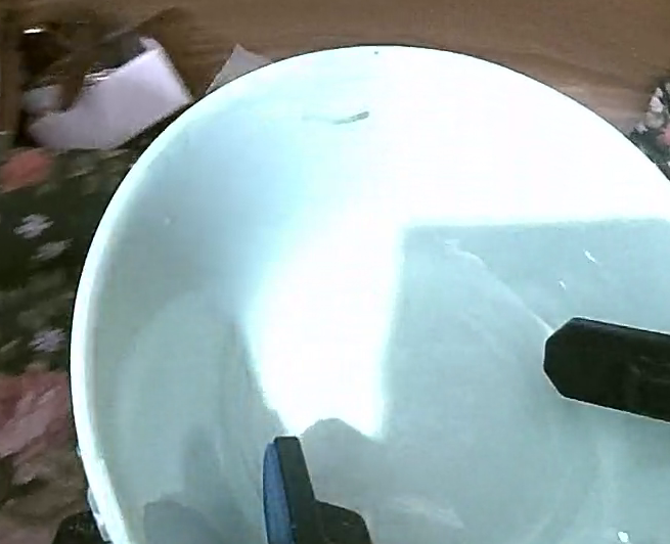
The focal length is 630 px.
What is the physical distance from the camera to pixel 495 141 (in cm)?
14.9

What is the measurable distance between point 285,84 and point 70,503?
0.184m

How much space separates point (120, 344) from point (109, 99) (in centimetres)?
20.2

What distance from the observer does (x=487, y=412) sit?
0.475 ft

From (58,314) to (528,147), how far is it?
0.746ft

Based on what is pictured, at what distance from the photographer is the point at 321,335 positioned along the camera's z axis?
5.60 inches

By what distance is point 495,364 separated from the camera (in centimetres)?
15.0

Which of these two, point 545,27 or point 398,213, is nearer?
point 398,213

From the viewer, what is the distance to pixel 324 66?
130mm

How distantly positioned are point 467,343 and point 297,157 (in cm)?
6.0

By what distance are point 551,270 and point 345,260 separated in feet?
0.177

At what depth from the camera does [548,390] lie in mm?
148

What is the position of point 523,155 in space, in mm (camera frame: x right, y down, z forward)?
(47, -28, 149)

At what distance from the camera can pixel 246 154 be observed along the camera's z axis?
0.415 ft

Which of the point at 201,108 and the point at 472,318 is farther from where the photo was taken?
the point at 472,318

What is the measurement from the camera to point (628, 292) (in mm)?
146

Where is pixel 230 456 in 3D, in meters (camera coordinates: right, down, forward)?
(-0.021, 0.037, 0.122)

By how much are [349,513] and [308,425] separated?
0.042m

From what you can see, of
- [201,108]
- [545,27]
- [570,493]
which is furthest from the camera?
[545,27]

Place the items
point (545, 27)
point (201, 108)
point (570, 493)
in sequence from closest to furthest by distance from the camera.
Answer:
point (201, 108) → point (570, 493) → point (545, 27)

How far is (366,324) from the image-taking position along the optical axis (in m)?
0.146

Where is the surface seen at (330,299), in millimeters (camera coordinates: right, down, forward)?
(-1, 6, 146)
